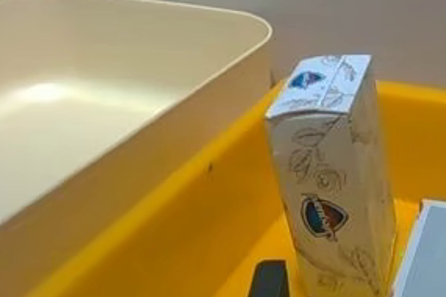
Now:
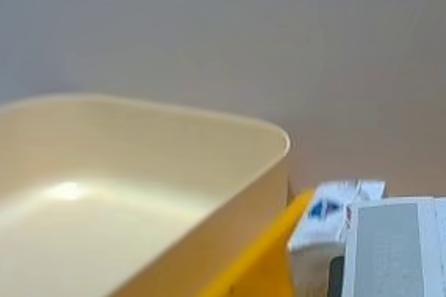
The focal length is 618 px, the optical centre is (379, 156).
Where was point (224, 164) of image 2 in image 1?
[204, 58]
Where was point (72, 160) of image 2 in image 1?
[45, 58]
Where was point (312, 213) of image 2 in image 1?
[292, 84]
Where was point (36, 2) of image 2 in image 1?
out of view
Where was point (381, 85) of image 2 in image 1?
out of view
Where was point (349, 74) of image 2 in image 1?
out of view
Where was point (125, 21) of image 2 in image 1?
out of view
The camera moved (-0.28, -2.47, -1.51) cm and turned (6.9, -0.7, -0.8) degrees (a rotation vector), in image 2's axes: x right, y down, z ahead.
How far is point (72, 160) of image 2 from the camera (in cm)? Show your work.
Match in image 1: (45, 58)
Lens distortion: small
With the camera's turn undone = (45, 58) rotated by (-6.9, 0.7, 0.8) degrees = (60, 129)
Parallax in y = 129 - 160 = -31 px
Pixels from centre = 129 - 156 = -27 px
Depth = (focal length * move down - pixels from centre * move ahead) / parallax = (618 * (-2.47) - (-27) * (-1.51)) / (-31) = (-1526.46 - 40.77) / (-31) = -1567.23 / (-31) = 50.6 cm
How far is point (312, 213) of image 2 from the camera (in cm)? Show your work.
Match in image 1: (292, 84)
Lens distortion: small
With the camera's turn undone = (292, 84) rotated by (-6.9, 0.7, 0.8) degrees = (301, 158)
Parallax in y = 158 - 213 = -55 px
Pixels from centre = 158 - 156 = 2 px
Depth = (focal length * move down - pixels from centre * move ahead) / parallax = (618 * (-2.47) - 2 * (-1.51)) / (-55) = (-1526.46 - (-3.02)) / (-55) = -1523.44 / (-55) = 27.7 cm
